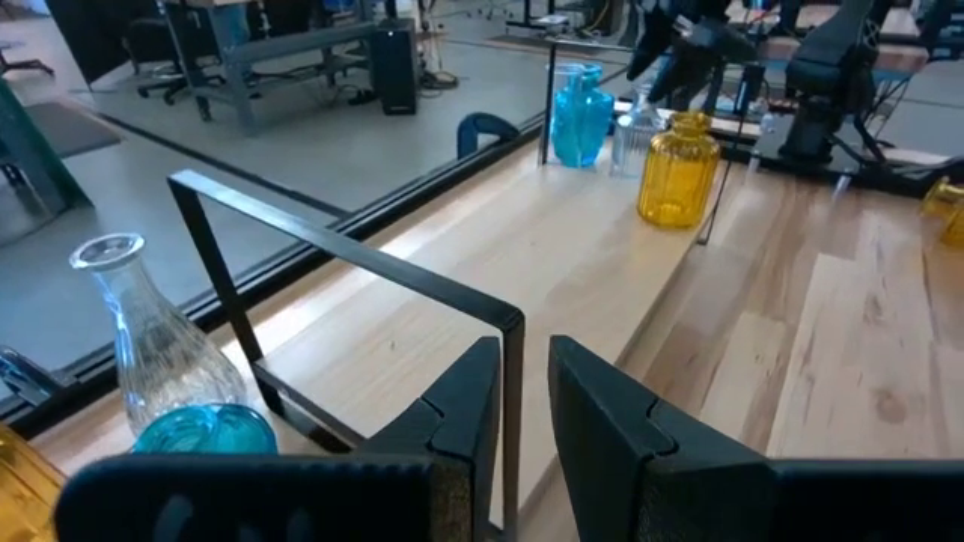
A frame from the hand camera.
Do I correct left or right to get aligned with the amber-yellow vase at <684, 149>? Right.
up or down, gripper frame, gripper line to the yellow vase at <32, 481>, how far
(Unit: inches) No need to be exact. Say it as you would aloud. Five inches down.
My camera shows the amber-yellow vase at <684, 149>; should I move up or down in this frame to point straight at it? Up.
